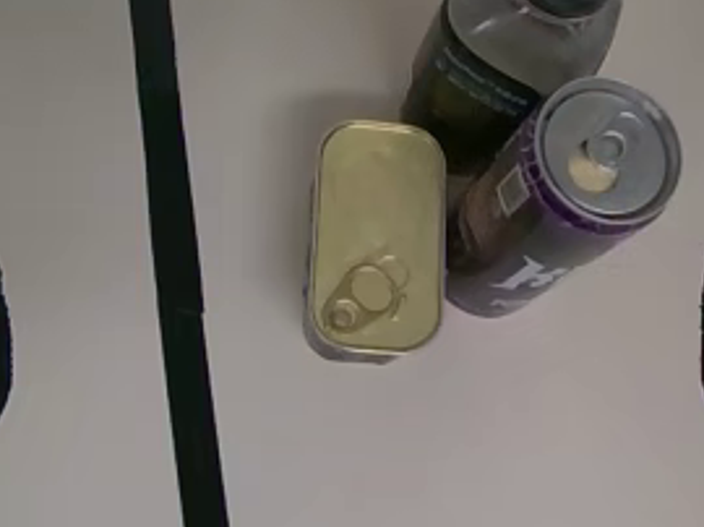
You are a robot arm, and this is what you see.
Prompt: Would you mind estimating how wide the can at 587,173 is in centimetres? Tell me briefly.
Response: Probably around 5.2 cm.

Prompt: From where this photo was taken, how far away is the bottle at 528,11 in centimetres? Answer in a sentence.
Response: The camera is 37.6 cm from the bottle at 528,11.

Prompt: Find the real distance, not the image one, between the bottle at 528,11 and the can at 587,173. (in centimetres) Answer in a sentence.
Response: My estimate is 6.7 cm.

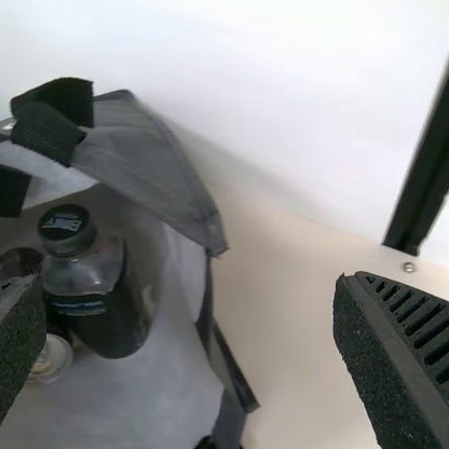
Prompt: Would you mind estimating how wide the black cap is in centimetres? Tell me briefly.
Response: Probably around 3.5 cm.

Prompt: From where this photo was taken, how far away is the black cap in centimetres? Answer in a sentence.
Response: The camera is 30.1 cm from the black cap.

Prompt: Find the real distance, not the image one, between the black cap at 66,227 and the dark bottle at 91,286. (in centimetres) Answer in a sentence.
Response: My estimate is 4.8 cm.

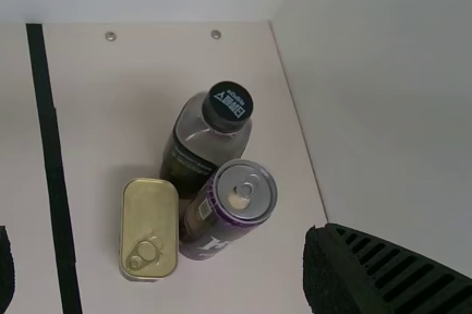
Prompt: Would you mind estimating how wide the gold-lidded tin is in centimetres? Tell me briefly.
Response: Probably around 5.5 cm.

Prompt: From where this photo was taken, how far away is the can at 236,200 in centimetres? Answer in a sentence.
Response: The camera is 34.0 cm from the can at 236,200.

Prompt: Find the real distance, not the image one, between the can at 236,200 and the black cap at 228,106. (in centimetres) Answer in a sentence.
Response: My estimate is 7.6 cm.

